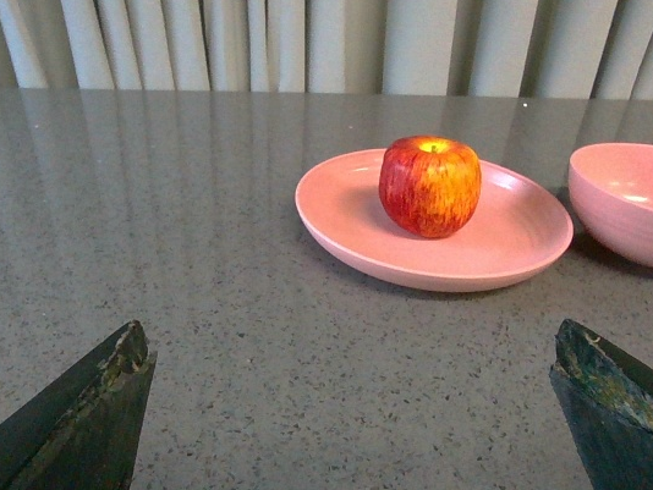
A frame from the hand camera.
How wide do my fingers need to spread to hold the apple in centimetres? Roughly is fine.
7 centimetres
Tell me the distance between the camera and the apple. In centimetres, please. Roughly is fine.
32 centimetres
